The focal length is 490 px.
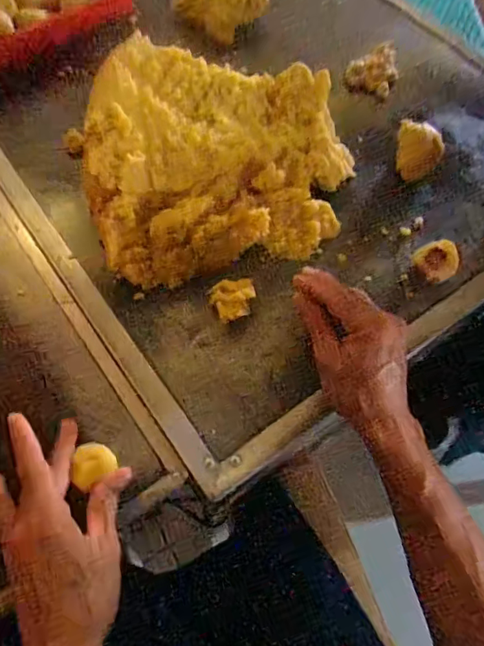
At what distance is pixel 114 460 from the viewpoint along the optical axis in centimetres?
39.4

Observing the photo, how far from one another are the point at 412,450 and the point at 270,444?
0.372 feet

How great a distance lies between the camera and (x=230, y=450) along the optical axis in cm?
40.8

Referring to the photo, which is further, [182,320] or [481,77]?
[481,77]

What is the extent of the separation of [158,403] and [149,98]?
27.7 centimetres

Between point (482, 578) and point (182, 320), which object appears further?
point (182, 320)

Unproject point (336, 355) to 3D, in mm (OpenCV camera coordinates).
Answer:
(78, 26, 403)

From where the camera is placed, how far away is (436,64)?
26.00 inches

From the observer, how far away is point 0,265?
488mm

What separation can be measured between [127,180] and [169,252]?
0.07 m

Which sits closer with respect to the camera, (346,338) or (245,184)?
(346,338)

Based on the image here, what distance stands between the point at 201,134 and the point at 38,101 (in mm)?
278

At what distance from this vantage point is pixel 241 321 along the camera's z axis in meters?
0.46

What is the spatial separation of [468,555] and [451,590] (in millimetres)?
32

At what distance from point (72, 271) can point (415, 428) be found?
13.67 inches

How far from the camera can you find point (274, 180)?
0.48 metres

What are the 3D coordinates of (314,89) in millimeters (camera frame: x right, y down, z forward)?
(76, -246, 513)

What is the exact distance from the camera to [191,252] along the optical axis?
0.47m

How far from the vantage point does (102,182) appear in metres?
0.44

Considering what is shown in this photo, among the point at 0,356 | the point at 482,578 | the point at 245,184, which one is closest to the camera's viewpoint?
the point at 482,578

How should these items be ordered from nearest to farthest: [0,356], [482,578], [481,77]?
[482,578] < [0,356] < [481,77]

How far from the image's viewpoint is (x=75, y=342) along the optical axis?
45.4 cm

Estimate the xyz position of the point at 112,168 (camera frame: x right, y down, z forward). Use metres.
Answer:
(-0.117, -0.139, 0.440)
